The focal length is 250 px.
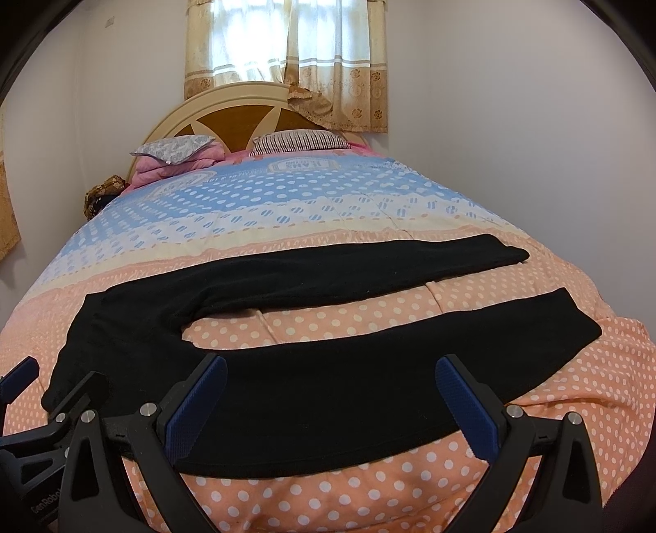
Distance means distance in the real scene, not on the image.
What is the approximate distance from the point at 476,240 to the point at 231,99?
172.1cm

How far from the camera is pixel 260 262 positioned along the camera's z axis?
1.187 feet

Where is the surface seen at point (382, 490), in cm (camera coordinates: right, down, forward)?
(3.7, 15.0, 13.6)

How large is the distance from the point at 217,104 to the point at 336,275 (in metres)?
1.714

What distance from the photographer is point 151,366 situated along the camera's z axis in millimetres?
208

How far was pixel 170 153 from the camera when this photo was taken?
1.023 meters

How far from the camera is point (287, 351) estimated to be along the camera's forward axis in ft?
0.738

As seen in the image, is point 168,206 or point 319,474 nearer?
point 319,474

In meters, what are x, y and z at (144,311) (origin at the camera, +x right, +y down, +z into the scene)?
(-0.250, 0.037, 0.272)

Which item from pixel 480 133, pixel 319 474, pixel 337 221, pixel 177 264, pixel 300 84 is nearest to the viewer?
pixel 319 474

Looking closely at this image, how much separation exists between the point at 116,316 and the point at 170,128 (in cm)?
172.7

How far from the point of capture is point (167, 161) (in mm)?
1010

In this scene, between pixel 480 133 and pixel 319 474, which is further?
pixel 480 133

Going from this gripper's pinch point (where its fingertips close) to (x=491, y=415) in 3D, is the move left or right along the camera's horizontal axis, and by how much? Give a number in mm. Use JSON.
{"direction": "right", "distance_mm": 52}

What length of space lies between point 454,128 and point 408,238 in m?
1.503

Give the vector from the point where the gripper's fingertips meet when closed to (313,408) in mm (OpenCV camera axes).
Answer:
(-16, 64, 60)

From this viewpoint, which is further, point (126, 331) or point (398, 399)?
point (126, 331)

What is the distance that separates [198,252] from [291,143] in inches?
48.09

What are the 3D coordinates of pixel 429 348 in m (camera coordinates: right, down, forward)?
(0.096, 0.063, 0.230)

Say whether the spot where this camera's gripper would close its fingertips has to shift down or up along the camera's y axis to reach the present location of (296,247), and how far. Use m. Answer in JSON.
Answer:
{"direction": "up", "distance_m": 0.097}

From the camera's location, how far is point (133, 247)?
45.8 centimetres

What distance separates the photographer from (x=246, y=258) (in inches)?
14.65

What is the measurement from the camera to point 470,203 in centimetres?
64.7

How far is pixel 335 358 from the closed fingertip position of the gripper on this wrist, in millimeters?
100

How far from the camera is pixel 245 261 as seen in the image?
0.359 meters

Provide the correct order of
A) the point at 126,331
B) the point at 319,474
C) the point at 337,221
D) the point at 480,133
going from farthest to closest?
the point at 480,133, the point at 337,221, the point at 126,331, the point at 319,474

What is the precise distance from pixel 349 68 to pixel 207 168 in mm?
1203
